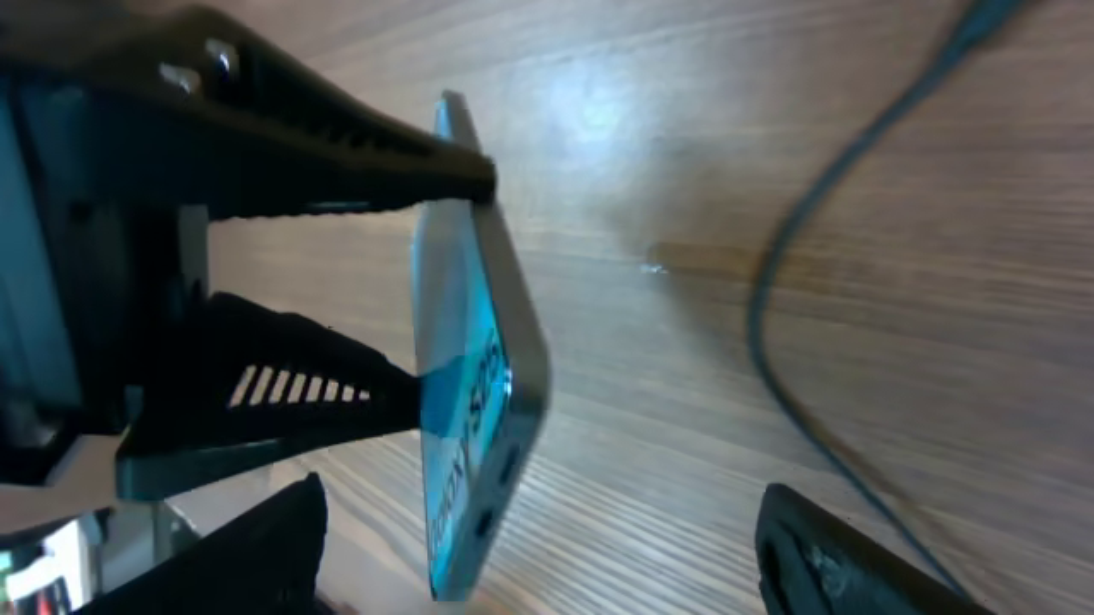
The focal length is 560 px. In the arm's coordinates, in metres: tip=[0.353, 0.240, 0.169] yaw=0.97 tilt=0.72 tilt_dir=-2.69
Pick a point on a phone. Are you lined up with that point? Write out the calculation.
Phone: at (488, 385)
Spot straight below the gripper: (794, 357)
Offset right in the picture ≈ -0.005 m
Offset up in the picture ≈ 0.022 m (measured in the arm's xy plane; from this camera angle, the point appears below the landing spot)
Picture right, in the arm's axes = (cos(yaw), sin(yaw)) = (cos(0.97), sin(0.97)) = (0.565, 0.825)
Picture up, in the arm's axes = (-sin(yaw), cos(yaw)) = (-0.825, 0.565)
Move = offset right · picture right + offset up · picture up = -0.005 · (0.565, 0.825) + 0.022 · (-0.825, 0.565) = (-0.021, 0.008) m
Goal = tip + move = (0.353, 0.240) + (-0.021, 0.008) = (0.332, 0.248) m
Distance to move = √((-0.021)² + 0.008²) = 0.022 m
Lined up (within 0.02 m)? 0.022 ≥ 0.02, so no
